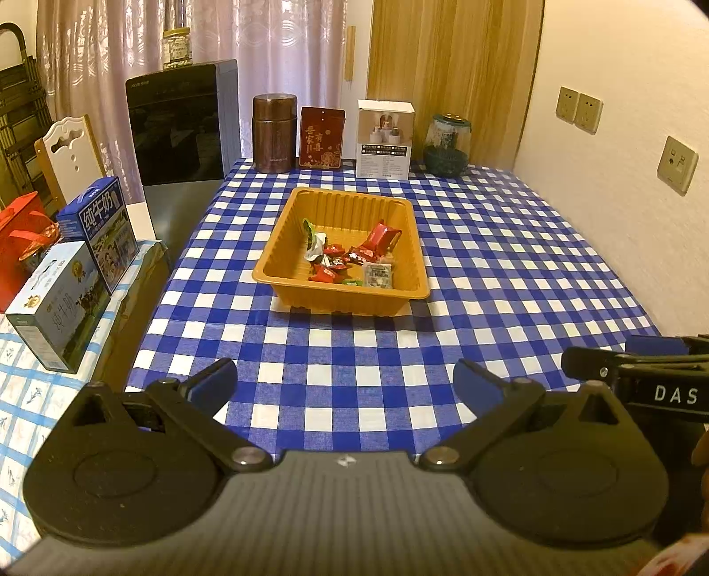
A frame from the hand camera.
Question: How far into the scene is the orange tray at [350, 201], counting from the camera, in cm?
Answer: 58.8 cm

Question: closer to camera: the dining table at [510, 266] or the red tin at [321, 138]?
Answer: the dining table

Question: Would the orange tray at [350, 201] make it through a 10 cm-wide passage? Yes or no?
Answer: no

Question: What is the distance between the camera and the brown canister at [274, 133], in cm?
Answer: 73.2 cm

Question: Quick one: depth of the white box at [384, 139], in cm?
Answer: 73.9 cm

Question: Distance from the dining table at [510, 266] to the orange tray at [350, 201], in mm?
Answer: 315 mm

